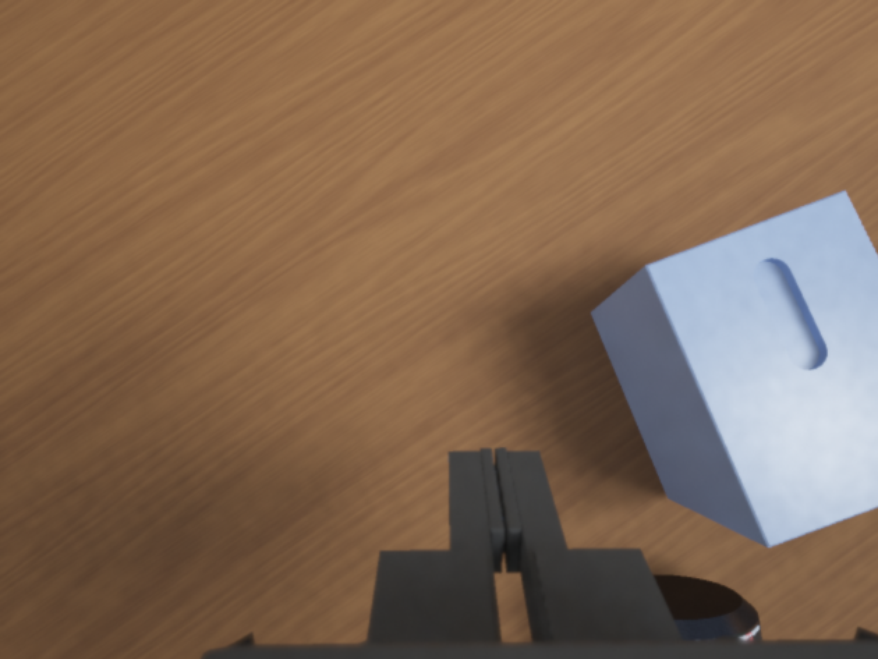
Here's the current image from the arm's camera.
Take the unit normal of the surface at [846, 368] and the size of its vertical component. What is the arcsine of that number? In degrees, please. around 90°
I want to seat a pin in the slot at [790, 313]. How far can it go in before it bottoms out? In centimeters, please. around 0.4 cm
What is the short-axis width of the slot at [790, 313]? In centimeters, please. around 1.0 cm
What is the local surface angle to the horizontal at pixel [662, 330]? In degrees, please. around 90°
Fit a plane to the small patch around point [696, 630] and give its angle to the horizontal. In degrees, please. around 45°
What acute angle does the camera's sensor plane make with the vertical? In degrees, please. around 81°
